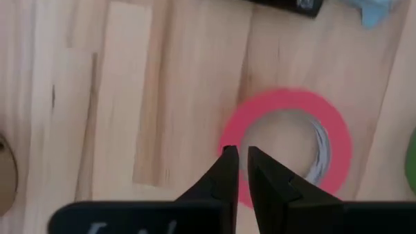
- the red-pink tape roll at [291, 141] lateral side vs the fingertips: right
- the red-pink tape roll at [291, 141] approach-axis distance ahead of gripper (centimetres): 10.7
